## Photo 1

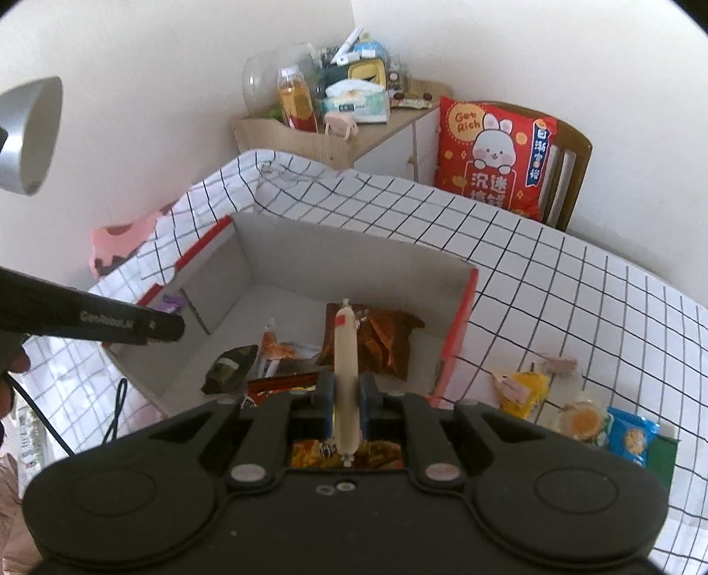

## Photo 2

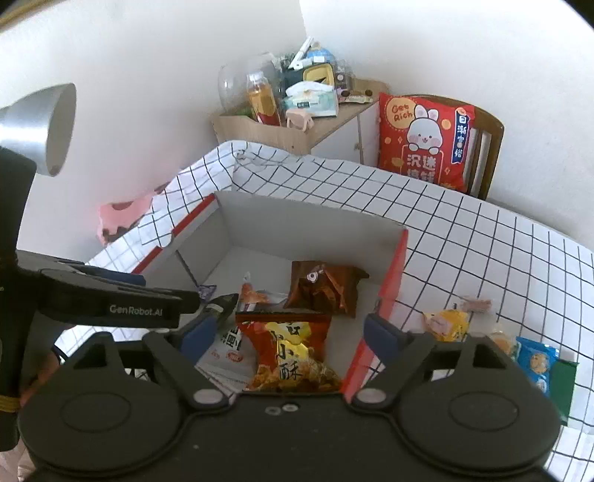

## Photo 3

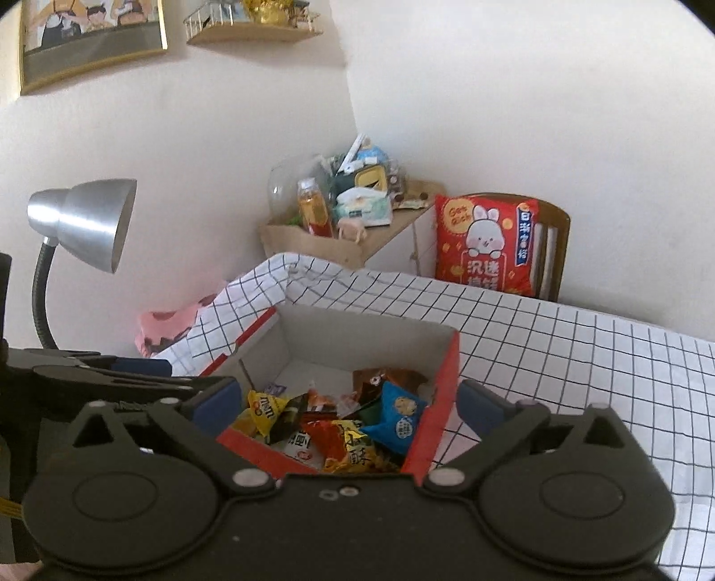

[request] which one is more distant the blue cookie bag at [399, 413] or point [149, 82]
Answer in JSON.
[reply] {"result": "point [149, 82]"}
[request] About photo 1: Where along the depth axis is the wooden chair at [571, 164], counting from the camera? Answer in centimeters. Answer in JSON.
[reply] {"result_cm": 73.6}
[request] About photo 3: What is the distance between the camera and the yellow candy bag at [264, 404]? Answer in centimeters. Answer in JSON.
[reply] {"result_cm": 38.1}
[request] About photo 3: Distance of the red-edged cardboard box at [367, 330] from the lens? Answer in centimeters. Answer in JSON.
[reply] {"result_cm": 43.9}
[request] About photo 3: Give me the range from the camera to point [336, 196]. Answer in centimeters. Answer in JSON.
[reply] {"result_cm": 97.2}
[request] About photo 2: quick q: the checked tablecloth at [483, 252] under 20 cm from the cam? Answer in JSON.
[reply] {"result": false}
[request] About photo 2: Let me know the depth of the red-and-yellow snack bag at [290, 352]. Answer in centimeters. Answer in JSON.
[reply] {"result_cm": 24.1}
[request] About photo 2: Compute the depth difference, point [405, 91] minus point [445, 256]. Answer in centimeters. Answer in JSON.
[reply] {"result_cm": 51.7}
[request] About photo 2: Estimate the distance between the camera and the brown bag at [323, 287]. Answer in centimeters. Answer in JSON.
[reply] {"result_cm": 31.0}
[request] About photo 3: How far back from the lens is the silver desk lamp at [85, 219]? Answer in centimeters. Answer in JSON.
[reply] {"result_cm": 30.9}
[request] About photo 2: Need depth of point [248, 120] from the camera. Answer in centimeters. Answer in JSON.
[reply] {"result_cm": 65.8}
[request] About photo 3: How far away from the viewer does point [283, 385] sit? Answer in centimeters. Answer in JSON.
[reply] {"result_cm": 49.1}
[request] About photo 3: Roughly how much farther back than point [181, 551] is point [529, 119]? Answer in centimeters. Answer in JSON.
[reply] {"result_cm": 80.4}
